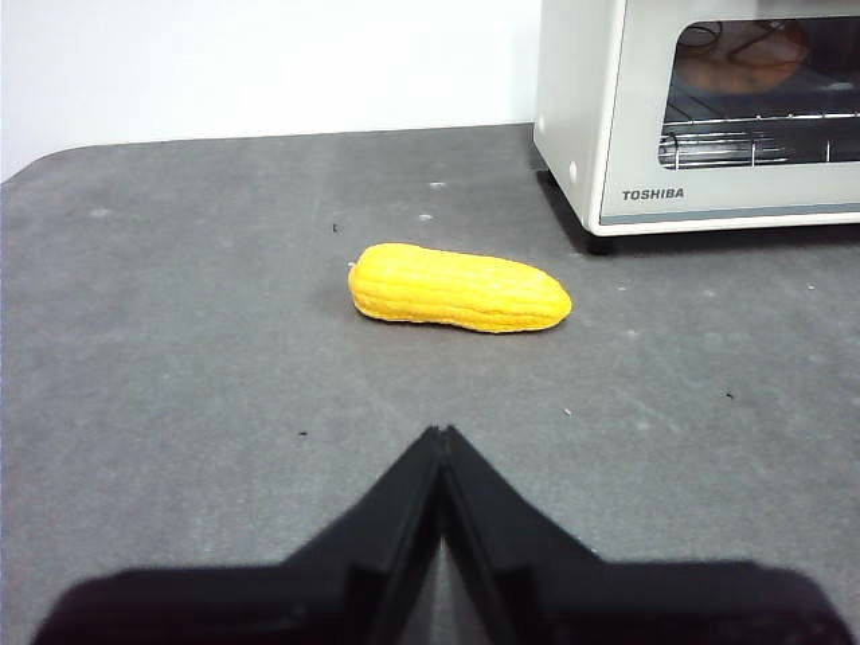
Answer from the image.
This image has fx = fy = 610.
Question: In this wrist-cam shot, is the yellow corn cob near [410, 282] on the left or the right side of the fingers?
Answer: left

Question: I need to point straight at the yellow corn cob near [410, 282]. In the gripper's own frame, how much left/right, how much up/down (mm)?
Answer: left: 18 mm and down: 31 mm

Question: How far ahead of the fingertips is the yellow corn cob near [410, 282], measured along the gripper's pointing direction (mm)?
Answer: roughly 237 mm

